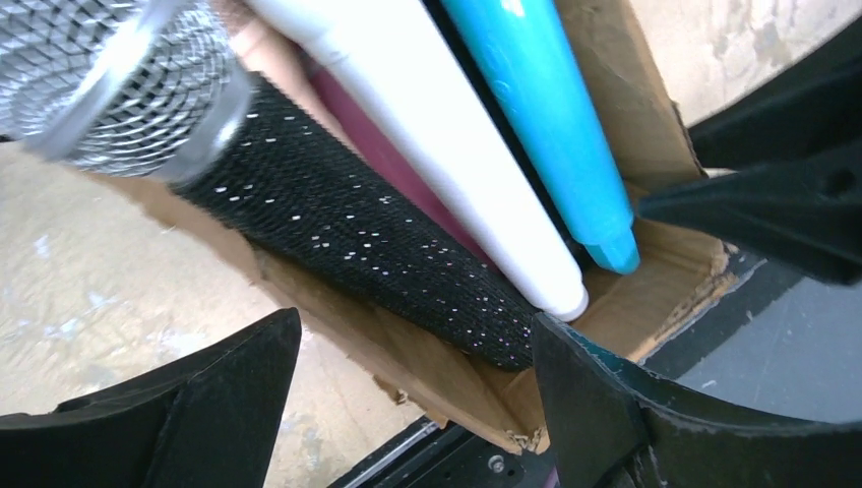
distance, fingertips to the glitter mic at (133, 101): 9.7 cm
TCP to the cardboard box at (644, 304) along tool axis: 4.1 cm
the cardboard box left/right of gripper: right
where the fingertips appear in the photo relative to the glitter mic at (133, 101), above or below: below
